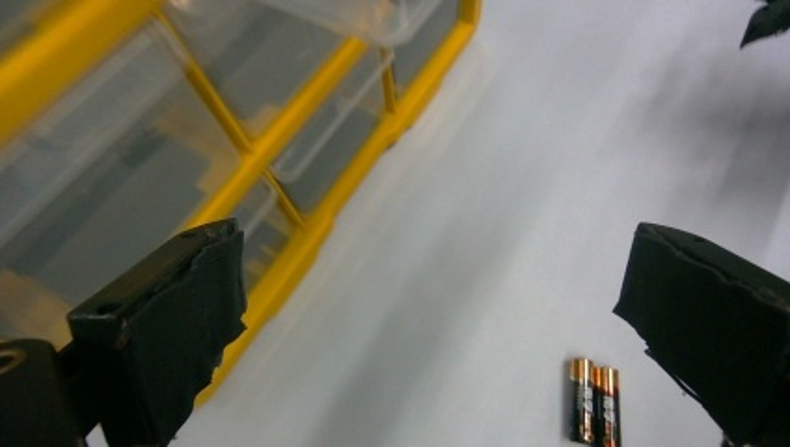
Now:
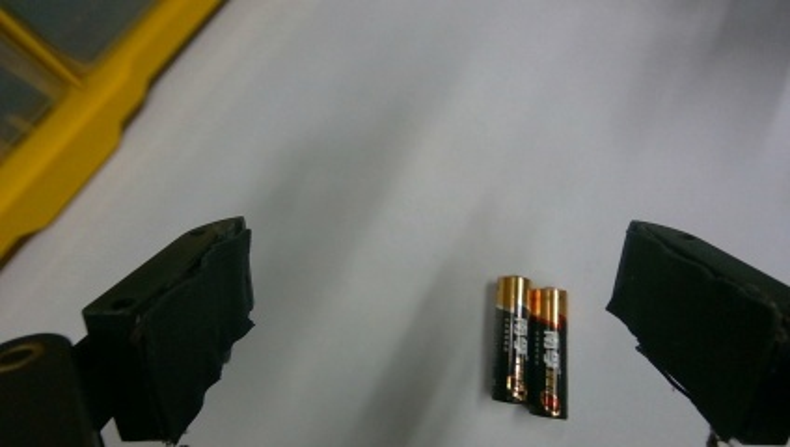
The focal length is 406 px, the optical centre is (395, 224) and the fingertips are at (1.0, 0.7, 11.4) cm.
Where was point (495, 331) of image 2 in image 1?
[570, 394]
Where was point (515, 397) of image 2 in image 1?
[585, 440]
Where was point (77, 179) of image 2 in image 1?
[293, 283]
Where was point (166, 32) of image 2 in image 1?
[348, 188]
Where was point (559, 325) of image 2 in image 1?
[614, 392]
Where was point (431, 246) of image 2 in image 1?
[523, 334]
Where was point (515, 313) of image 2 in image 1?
[583, 383]
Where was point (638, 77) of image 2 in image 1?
[665, 212]
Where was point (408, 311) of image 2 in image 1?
[510, 378]
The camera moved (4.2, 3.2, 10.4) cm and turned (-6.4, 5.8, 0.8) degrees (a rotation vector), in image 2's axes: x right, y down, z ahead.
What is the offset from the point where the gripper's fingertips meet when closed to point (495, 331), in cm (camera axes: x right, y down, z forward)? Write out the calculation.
Match in image 1: (570, 394)
Lens distortion: small, but the point shifts too little to triangulate reliably
Estimated depth ≈ 16.2 cm
Right of the camera = (x - centre x) · depth / focal length = (495 - 395) · 16.2 / 406 = 4.0 cm
Down from the camera = (y - centre y) · depth / focal length = (331 - 224) · 16.2 / 406 = 4.3 cm
Offset = (right, down, depth) - fingertips = (4.0, 4.3, 16.2) - (1.0, 0.7, 11.4) = (3.0, 3.6, 4.8) cm
Would closing now pinch that exact spot? no
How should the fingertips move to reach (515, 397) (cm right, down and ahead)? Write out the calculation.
Match in image 1: (585, 440)
Lens distortion: small, but the point shifts too little to triangulate reliably
Estimated depth ≈ 15.1 cm
Right of the camera = (x - centre x) · depth / focal length = (515 - 395) · 15.1 / 406 = 4.5 cm
Down from the camera = (y - centre y) · depth / focal length = (397 - 224) · 15.1 / 406 = 6.4 cm
Offset = (right, down, depth) - fingertips = (4.5, 6.4, 15.1) - (1.0, 0.7, 11.4) = (3.5, 5.7, 3.7) cm
Would closing now pinch that exact spot? no
